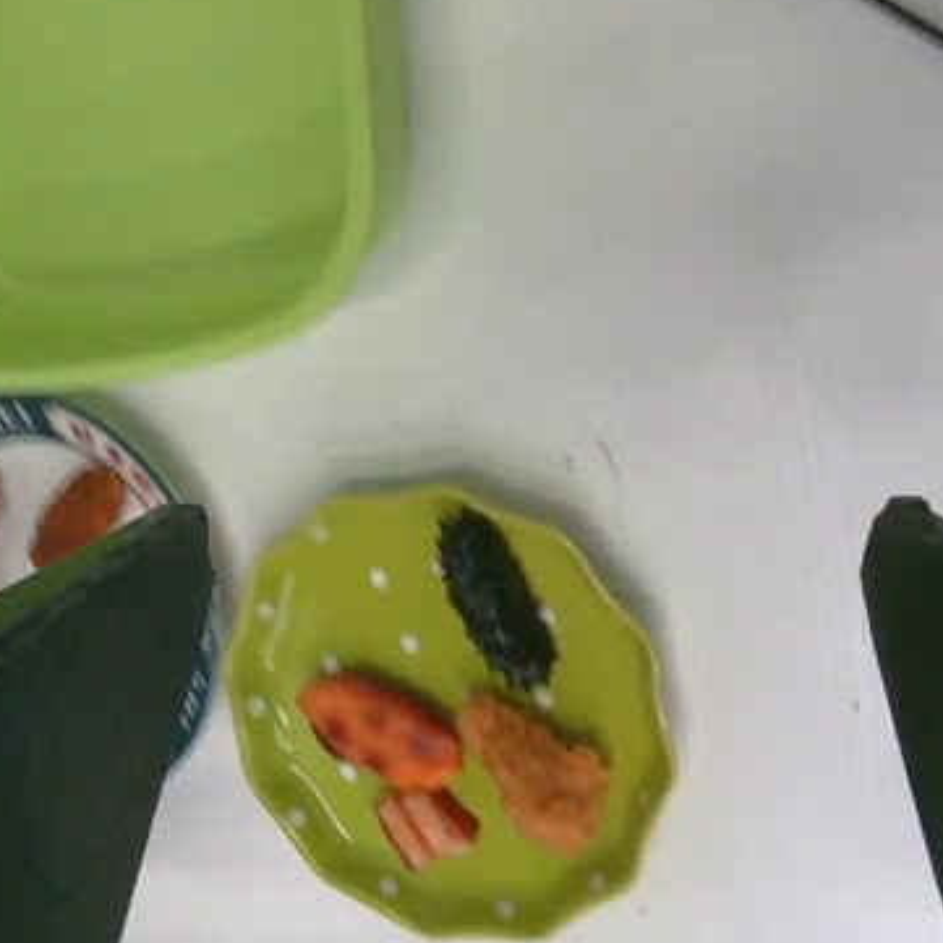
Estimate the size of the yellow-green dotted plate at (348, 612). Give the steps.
Actual size ≈ 19.1 cm
Edges: (299, 525), (597, 901)
Apparent size = sqrt((597 - 299)^2 + (901 - 525)^2) = 480 px
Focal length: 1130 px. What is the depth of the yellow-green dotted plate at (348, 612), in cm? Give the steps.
Distance from the camera = focal length * actual size / apparent size = 1130 * 19.1 / 480 = 45.0 cm
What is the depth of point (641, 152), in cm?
41.1
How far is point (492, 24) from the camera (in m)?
0.420
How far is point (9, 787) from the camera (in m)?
0.093
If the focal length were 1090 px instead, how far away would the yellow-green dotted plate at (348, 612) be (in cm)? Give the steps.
Distance from the camera = focal length * actual size / apparent size = 1090 * 19.1 / 480 = 43.4 cm
